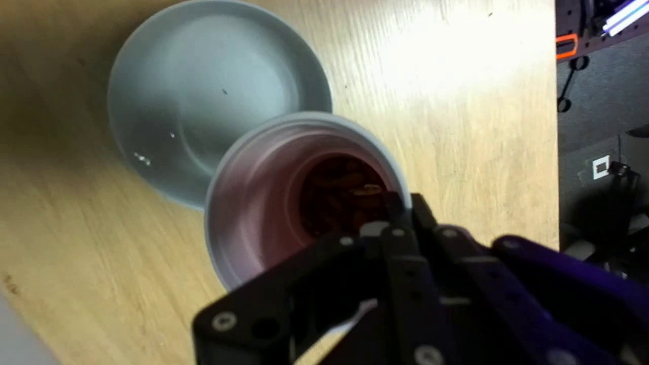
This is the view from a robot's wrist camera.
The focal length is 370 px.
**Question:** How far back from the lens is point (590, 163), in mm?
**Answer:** In this image, the depth of point (590, 163) is roughly 1837 millimetres.

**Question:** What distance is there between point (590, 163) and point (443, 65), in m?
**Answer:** A straight line from point (590, 163) to point (443, 65) would be 1.877 metres long.

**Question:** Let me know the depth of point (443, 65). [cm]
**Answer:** In camera coordinates, point (443, 65) has a depth of 37.6 centimetres.

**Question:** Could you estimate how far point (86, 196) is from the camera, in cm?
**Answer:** Point (86, 196) lies at roughly 35.7 centimetres from the camera.

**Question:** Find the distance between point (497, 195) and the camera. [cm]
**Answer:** Relative to the camera, point (497, 195) sits at a depth of 44.4 centimetres.

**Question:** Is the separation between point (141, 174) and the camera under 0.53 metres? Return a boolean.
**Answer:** True

